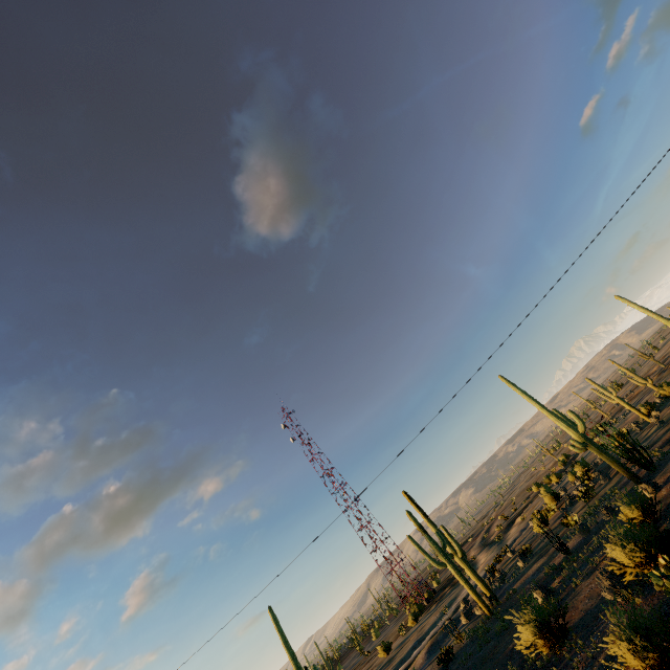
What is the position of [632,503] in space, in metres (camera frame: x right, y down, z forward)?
(14.03, 7.92, 15.78)

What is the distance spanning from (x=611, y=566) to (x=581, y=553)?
9.53 m

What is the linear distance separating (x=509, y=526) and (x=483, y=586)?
54681mm

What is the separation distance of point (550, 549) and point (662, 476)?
10.7 m

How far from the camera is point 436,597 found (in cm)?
6762

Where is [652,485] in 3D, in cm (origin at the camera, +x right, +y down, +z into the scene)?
(1731, 818, 1825)

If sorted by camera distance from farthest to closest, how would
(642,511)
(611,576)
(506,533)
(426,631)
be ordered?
1. (506,533)
2. (426,631)
3. (642,511)
4. (611,576)

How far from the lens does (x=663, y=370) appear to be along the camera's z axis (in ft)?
253

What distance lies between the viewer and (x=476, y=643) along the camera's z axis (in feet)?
69.1

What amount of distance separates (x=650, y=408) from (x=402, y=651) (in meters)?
44.6

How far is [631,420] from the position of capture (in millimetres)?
53469

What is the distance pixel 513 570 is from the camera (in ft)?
96.5

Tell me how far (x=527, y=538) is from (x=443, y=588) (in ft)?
136

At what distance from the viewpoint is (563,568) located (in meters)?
19.8

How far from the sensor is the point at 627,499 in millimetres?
15977

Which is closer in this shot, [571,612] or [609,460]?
[571,612]

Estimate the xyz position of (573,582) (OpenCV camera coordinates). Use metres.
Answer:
(11.85, 12.32, 16.67)

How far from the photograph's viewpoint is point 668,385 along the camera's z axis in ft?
137

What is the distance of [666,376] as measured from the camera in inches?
2571

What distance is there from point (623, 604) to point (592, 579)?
15.4 feet

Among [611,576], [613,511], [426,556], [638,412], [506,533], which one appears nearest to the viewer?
[611,576]

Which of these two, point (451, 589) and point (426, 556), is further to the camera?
point (451, 589)

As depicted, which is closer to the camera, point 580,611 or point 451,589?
point 580,611
